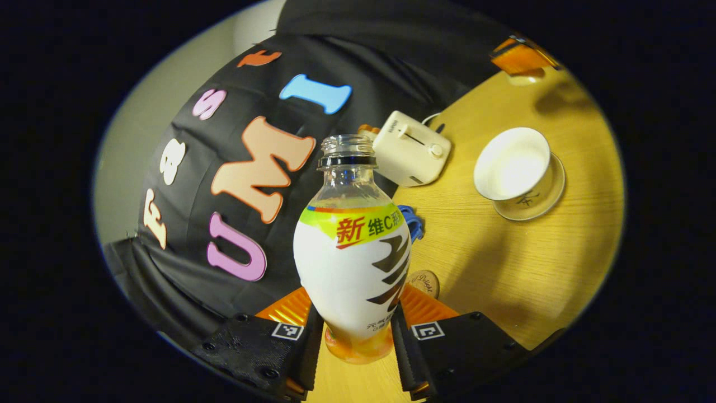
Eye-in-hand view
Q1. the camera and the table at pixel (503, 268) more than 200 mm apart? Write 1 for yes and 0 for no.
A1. 0

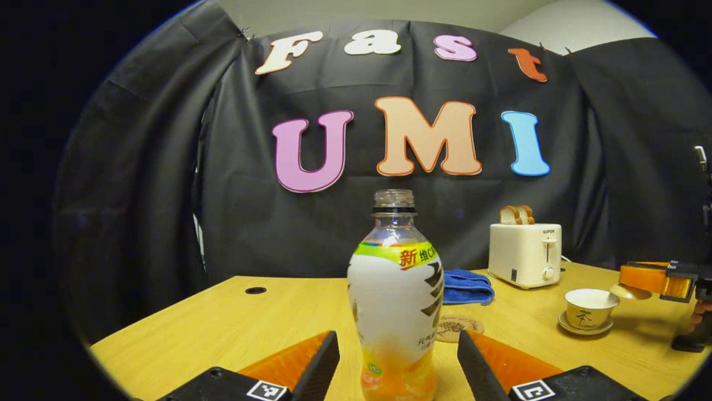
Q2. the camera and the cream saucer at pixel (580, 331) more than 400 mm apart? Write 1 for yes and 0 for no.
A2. 0

